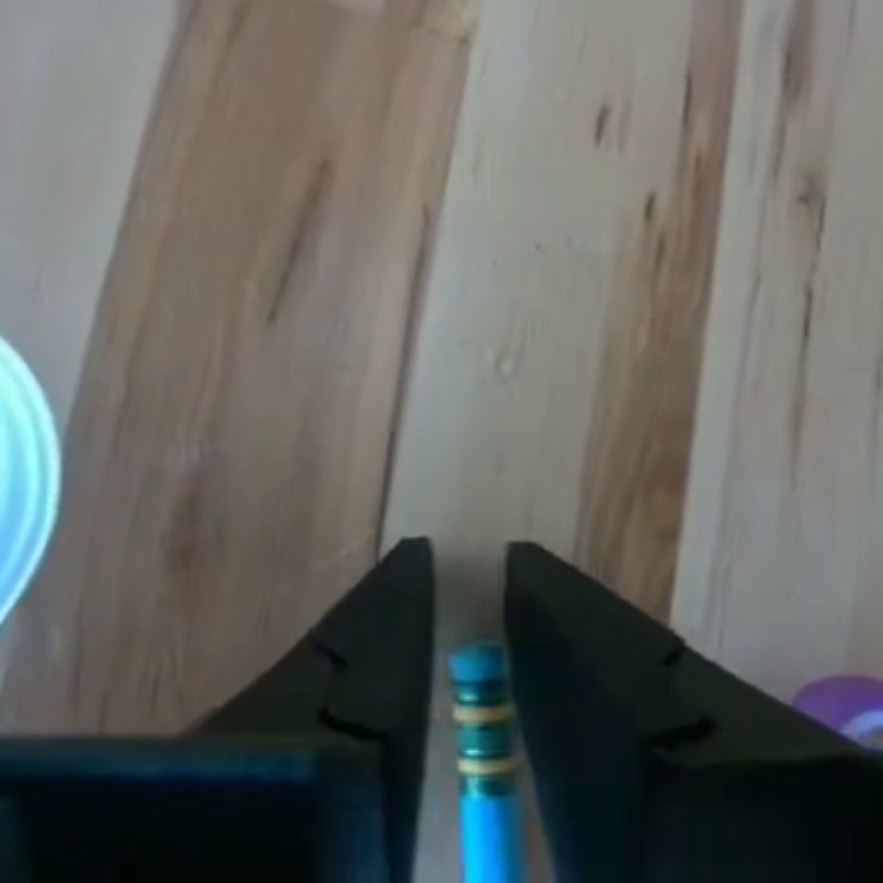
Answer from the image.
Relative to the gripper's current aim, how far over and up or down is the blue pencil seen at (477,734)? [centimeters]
0 centimetres to the left, 2 centimetres down
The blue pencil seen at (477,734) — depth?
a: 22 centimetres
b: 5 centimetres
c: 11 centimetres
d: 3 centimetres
c
